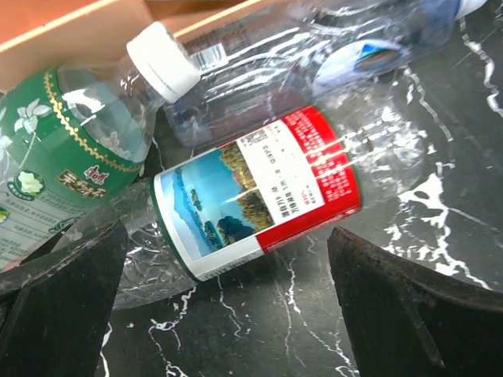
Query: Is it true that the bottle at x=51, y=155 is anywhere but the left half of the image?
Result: no
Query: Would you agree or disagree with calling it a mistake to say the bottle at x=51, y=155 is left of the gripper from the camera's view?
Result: disagree
